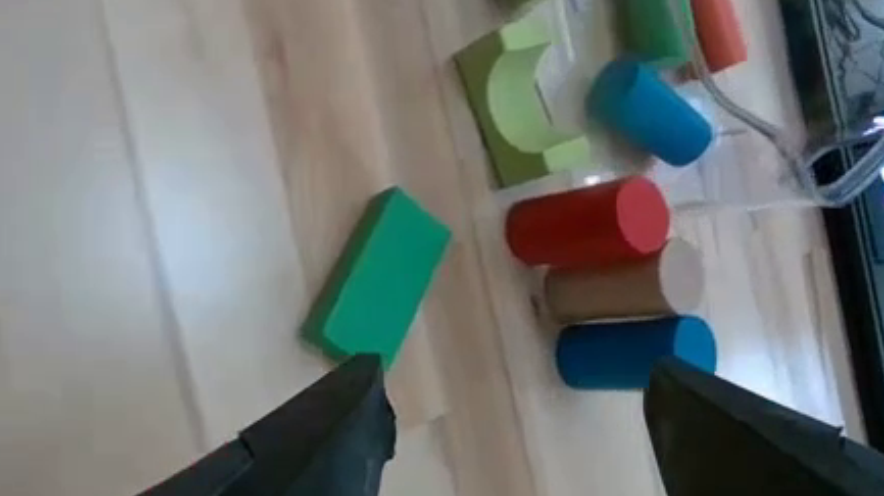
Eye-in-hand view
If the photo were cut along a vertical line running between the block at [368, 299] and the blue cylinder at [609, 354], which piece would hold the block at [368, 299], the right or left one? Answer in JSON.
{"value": "left"}

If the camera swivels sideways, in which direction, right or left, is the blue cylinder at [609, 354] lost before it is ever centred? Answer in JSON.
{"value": "left"}

